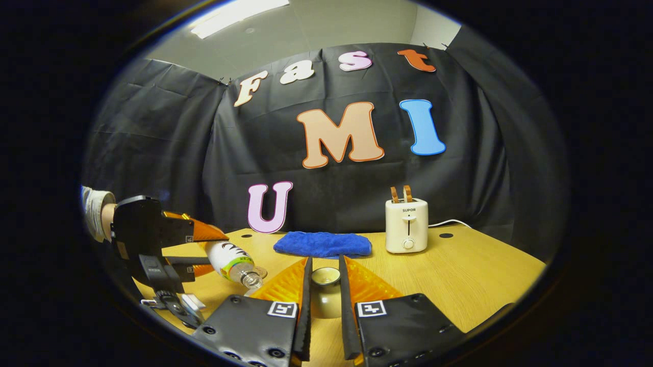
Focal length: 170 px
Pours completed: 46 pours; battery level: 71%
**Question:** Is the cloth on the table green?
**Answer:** No, it's blue.

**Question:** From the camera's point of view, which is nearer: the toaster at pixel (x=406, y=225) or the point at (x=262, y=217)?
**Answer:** the toaster at pixel (x=406, y=225)

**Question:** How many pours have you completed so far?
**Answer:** 46 pours.

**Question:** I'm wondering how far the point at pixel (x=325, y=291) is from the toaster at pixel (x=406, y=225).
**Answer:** 14.3 inches

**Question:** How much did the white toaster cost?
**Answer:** I can't tell its price from the picture.

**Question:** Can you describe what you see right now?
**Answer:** A wooden table in front of a black curtain with colourful letters on it holds a white toaster, a folded blue cloth and a small cup between gripper fingers, while another gripper at the left holds a bottle.

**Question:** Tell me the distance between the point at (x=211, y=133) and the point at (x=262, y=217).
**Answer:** 35.7 inches

